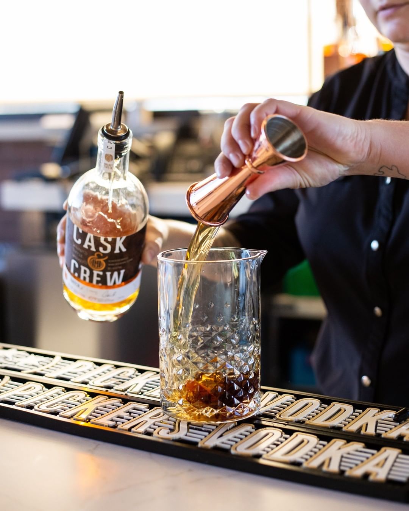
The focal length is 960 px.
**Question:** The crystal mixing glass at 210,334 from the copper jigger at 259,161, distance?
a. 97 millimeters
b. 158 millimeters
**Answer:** b

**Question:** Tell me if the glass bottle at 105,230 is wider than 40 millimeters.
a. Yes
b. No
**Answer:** a

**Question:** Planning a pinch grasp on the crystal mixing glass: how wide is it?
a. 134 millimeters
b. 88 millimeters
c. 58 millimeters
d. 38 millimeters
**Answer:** b

